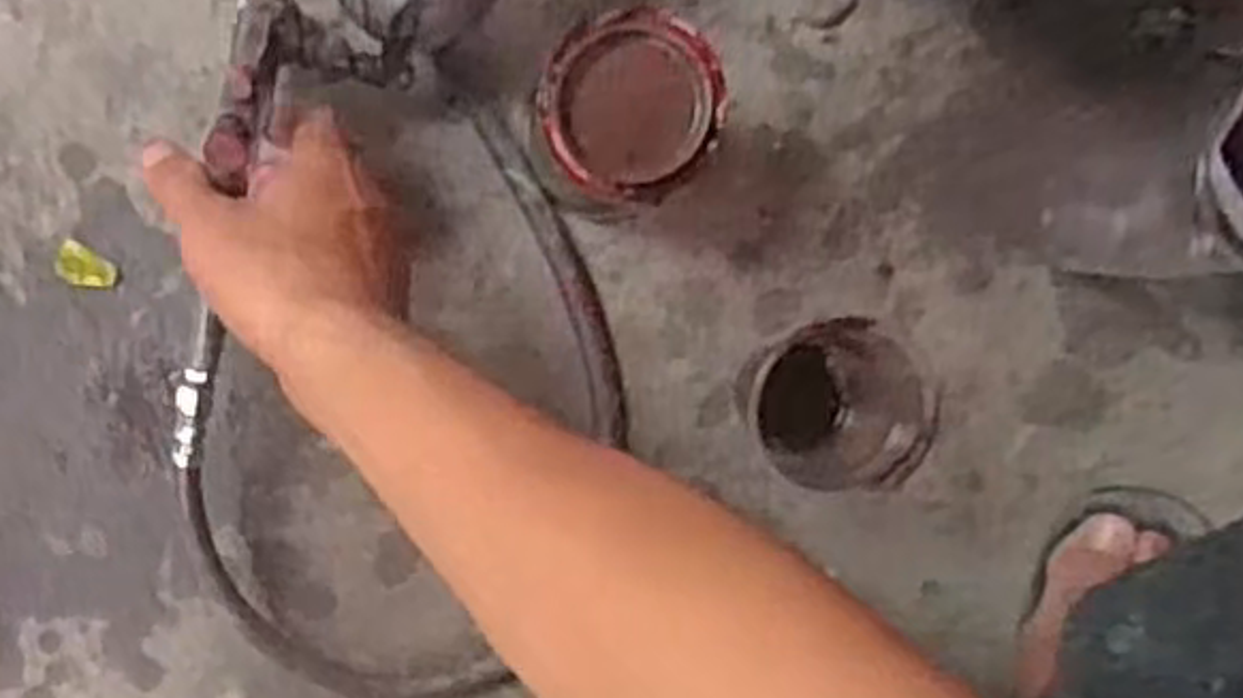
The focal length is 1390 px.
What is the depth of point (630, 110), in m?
0.545
